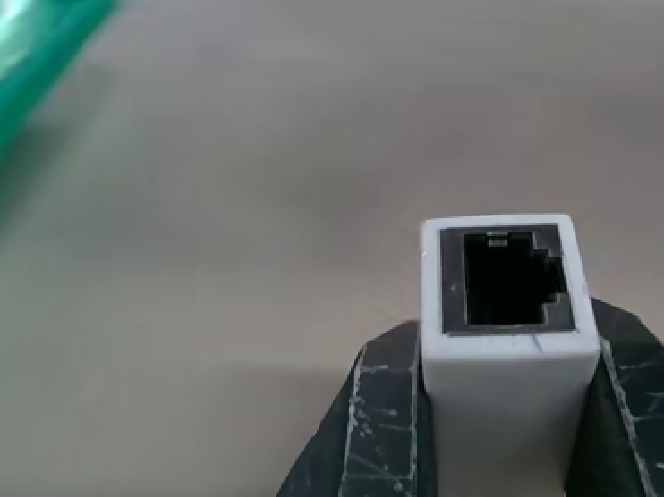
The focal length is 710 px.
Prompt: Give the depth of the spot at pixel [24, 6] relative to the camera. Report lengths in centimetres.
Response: 15.3cm

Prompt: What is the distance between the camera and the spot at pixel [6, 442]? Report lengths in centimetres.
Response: 11.5cm

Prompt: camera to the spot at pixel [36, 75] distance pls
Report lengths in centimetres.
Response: 15.1cm

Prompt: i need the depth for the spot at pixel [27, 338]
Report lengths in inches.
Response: 5.1in

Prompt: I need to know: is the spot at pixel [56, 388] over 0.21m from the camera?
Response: nope

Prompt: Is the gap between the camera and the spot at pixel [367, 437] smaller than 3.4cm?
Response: nope

